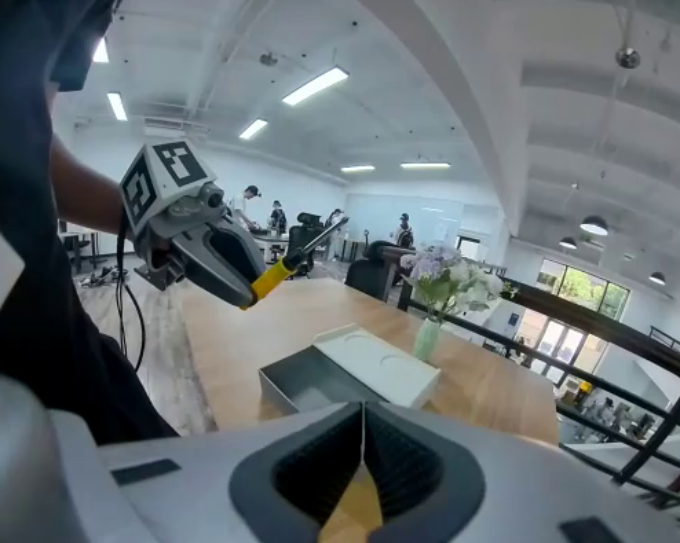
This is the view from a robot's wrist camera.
| sensor-to-spot at pixel (416, 151) distance | 15 ft |
| further back: the spot at pixel (412, 129) or the spot at pixel (201, 386) | The spot at pixel (412, 129) |
| depth reading for the spot at pixel (185, 352) | 5 ft |
| the spot at pixel (376, 135) camera distance | 15 ft |
| distance from camera to the spot at pixel (541, 231) | 13 ft |
| Distance (the spot at pixel (416, 151), the spot at pixel (336, 347)) | 18 ft |
| dist the spot at pixel (412, 129) to the spot at pixel (541, 231) | 13 ft |
